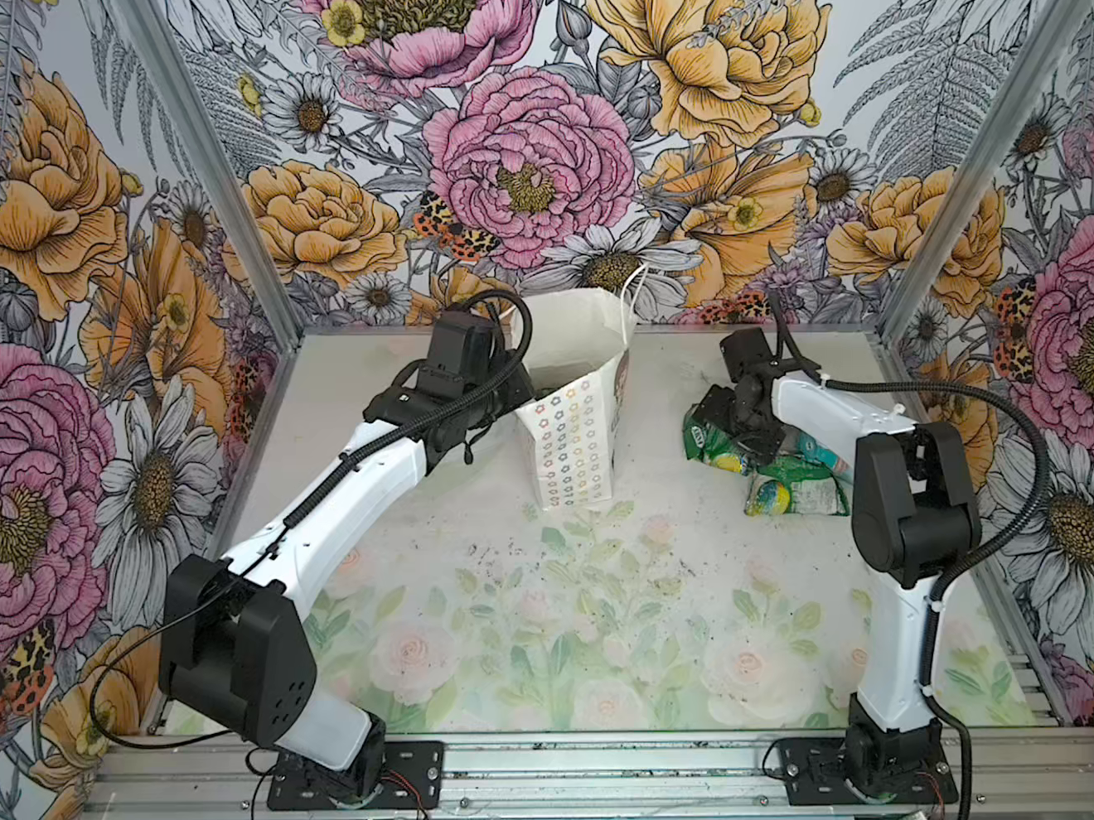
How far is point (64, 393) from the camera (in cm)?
70.9
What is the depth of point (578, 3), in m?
0.838
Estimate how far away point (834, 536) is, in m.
0.960
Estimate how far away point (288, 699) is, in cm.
45.8
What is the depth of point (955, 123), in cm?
96.0
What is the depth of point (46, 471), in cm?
68.8
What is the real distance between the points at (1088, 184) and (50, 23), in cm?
124.5
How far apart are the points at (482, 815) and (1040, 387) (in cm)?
93.2
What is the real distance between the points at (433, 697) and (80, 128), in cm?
80.8
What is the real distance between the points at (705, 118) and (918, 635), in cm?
74.6
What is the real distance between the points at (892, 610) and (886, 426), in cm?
17.6
